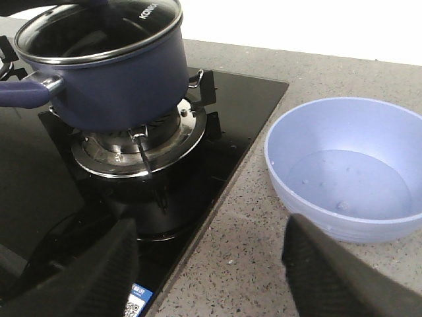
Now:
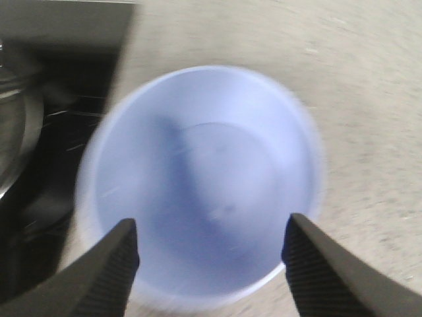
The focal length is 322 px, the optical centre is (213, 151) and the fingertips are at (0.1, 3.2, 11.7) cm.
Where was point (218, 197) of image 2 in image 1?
[344, 195]
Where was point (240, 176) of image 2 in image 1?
[371, 189]
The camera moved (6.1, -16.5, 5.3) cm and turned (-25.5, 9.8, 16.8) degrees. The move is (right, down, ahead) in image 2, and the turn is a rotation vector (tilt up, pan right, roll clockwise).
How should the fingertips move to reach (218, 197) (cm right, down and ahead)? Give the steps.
Same point in image 1: (344, 195)
Lens distortion: small
Corrected for the turn = (344, 195) rotated by (25.5, -9.8, -16.8) degrees = (275, 18)
Shift in y = 18 - 197 = -179 px
Pixels from centre = 18 - 151 = -133 px
Depth = (focal length · move down - pixels from centre · move ahead) / shift = (322 · (-16.5) - (-133) · 5.3) / (-179) = (-5313 - (-704.9)) / (-179) = -4608.1 / (-179) = 25.7 cm
Right of the camera = (x - centre x) · depth / focal length = (218 - 213) · 25.7 / 322 = 0.4 cm
Down from the camera = (y - centre y) · depth / focal length = (197 - 151) · 25.7 / 322 = 3.7 cm
Offset = (right, down, depth) - fingertips = (0.4, 3.7, 25.7) - (0.1, 3.2, 11.7) = (0.3, 0.5, 14.0) cm
Would closing now pinch that exact spot? no
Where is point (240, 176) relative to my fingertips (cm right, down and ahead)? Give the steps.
Same point in image 1: (371, 189)
Lens distortion: small
Corrected for the turn = (371, 189) rotated by (25.5, -9.8, -16.8) degrees = (299, 4)
Shift in y = 4 - 176 = -172 px
Pixels from centre = 4 - 151 = -147 px
Depth = (focal length · move down - pixels from centre · move ahead) / shift = (322 · (-16.5) - (-147) · 5.3) / (-172) = (-5313 - (-779.1)) / (-172) = -4533.9 / (-172) = 26.4 cm
Right of the camera = (x - centre x) · depth / focal length = (240 - 213) · 26.4 / 322 = 2.2 cm
Down from the camera = (y - centre y) · depth / focal length = (176 - 151) · 26.4 / 322 = 2.0 cm
Offset = (right, down, depth) - fingertips = (2.2, 2.0, 26.4) - (0.1, 3.2, 11.7) = (2.1, -1.2, 14.7) cm
Would closing now pinch that exact spot? no
